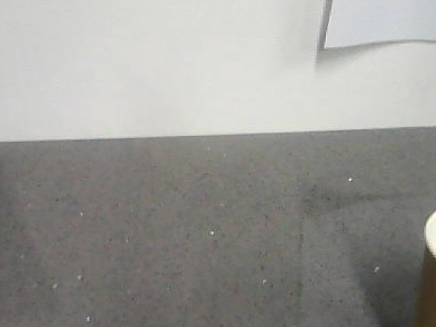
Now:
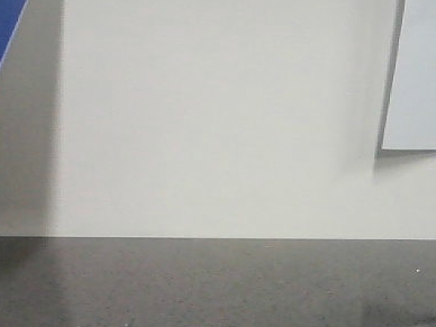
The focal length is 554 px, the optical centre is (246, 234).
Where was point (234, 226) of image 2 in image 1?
[175, 123]
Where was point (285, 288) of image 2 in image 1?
[226, 214]
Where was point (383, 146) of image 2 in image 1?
[325, 45]
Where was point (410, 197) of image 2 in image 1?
[351, 88]
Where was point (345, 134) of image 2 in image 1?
[287, 26]
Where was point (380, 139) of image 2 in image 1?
[322, 36]
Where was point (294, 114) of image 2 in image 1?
[233, 5]
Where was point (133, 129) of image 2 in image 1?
[56, 27]
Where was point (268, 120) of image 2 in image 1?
[204, 13]
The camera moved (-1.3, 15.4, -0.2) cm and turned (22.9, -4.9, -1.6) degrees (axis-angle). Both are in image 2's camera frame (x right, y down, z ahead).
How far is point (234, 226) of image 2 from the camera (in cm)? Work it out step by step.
In image 1: (175, 123)
Lens distortion: small
Corrected for the turn = (175, 123) rotated by (-22.9, 4.9, 1.6) degrees = (223, 346)
Disparity in y = 346 - 226 = 120 px
Pixels from centre = 346 - 234 = 112 px
Depth = (focal length · move down - pixels from centre · move ahead) / disparity = (554 · 15.4 - 112 · (-0.2)) / 120 = (8531.6 - (-22.4)) / 120 = 8554 / 120 = 71.3 cm
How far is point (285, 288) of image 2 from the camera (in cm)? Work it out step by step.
In image 1: (226, 214)
Lens distortion: small
Corrected for the turn = (226, 214) rotated by (-22.9, 4.9, 1.6) degrees = (272, 445)
Disparity in y = 445 - 288 = 157 px
Pixels from centre = 445 - 234 = 211 px
Depth = (focal length · move down - pixels from centre · move ahead) / disparity = (554 · 15.4 - 211 · (-0.2)) / 157 = (8531.6 - (-42.2)) / 157 = 8573.8 / 157 = 54.6 cm
